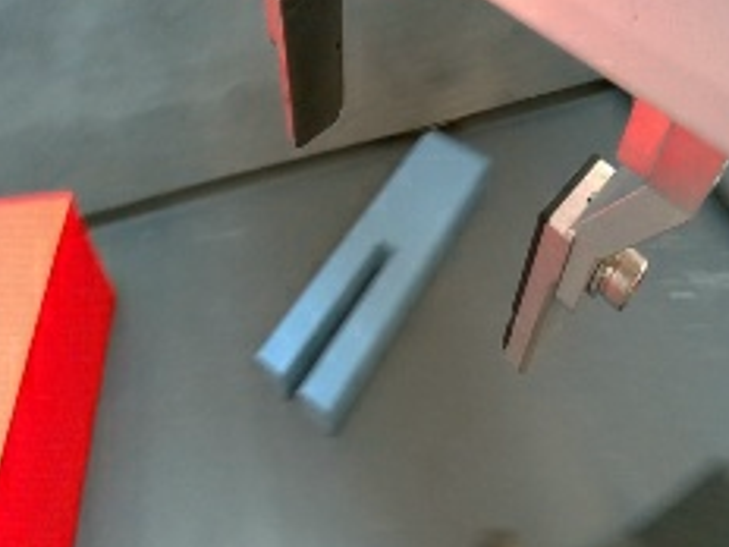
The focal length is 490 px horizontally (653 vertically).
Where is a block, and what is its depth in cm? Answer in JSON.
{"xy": [325, 350], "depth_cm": 23.4}
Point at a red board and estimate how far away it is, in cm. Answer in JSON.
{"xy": [48, 303], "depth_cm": 18.7}
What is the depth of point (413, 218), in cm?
25.8
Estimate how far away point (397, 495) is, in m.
0.201
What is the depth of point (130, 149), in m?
0.269
